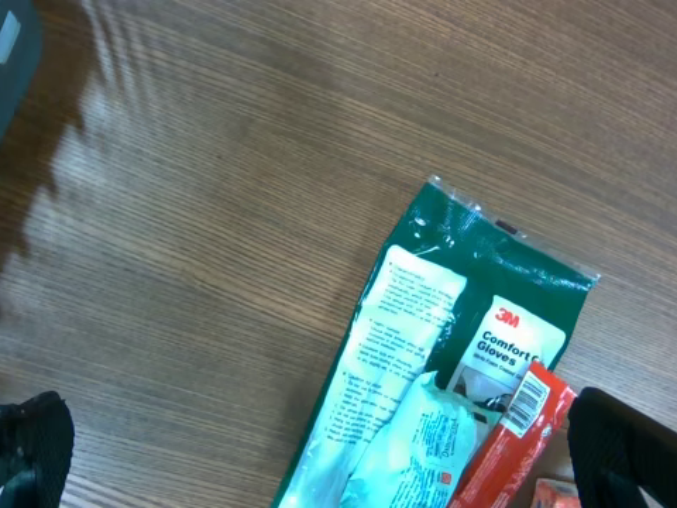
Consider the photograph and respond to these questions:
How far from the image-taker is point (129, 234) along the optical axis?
253 mm

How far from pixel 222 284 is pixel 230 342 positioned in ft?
0.111

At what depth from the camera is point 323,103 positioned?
27.2 cm

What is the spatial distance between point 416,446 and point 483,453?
35mm

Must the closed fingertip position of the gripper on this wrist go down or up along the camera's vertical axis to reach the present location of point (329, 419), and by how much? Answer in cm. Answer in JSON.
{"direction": "down", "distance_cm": 5.8}

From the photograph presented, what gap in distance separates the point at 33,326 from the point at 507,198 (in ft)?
0.944

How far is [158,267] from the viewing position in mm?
256

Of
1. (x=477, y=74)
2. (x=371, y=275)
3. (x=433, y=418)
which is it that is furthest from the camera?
(x=477, y=74)

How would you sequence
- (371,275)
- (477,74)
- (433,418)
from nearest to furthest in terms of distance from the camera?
1. (433,418)
2. (371,275)
3. (477,74)

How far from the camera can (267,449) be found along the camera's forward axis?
268 mm

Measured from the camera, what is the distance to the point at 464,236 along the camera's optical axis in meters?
0.274

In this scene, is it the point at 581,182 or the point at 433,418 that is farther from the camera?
the point at 581,182

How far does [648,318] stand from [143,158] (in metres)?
0.340

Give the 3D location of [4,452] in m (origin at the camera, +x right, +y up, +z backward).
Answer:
(-0.054, -0.032, -0.073)

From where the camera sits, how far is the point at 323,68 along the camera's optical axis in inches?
10.68

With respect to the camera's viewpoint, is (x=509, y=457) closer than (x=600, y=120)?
Yes

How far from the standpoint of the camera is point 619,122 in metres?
0.307

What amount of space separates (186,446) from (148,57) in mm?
222

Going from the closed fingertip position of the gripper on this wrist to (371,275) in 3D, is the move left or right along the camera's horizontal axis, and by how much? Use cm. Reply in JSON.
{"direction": "right", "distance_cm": 2.2}

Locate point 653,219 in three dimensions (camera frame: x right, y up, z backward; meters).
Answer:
(0.215, 0.024, -0.313)

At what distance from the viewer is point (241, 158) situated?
0.263 meters

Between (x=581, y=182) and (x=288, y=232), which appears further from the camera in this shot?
(x=581, y=182)

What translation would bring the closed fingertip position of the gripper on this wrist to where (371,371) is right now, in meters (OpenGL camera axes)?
(0.021, -0.033, -0.166)

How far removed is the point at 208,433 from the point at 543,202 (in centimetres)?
25.2

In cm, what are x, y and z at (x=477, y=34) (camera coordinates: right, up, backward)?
(8.7, 13.8, -28.8)

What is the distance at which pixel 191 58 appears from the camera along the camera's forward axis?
258mm

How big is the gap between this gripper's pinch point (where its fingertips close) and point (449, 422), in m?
0.166
